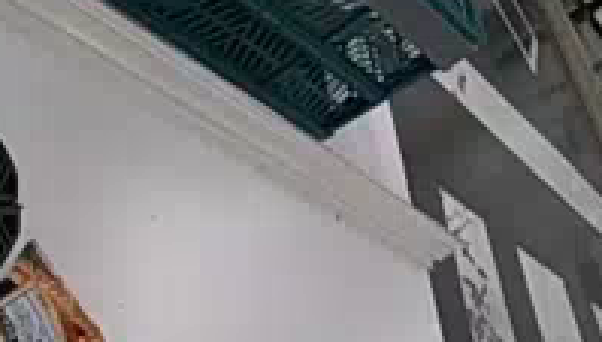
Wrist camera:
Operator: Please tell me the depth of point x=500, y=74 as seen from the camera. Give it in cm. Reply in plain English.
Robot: Looking through the camera, point x=500, y=74 is about 486.0 centimetres away.
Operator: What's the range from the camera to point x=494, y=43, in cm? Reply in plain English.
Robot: The distance from the camera to point x=494, y=43 is 518.9 centimetres.
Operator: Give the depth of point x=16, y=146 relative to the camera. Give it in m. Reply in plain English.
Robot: Point x=16, y=146 has a depth from the camera of 0.337 metres.
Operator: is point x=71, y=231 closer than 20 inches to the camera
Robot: yes
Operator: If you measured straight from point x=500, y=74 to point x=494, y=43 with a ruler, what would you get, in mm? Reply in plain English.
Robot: Straight-line distance, point x=500, y=74 to point x=494, y=43: 430 millimetres.
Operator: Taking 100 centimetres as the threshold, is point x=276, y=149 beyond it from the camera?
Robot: no
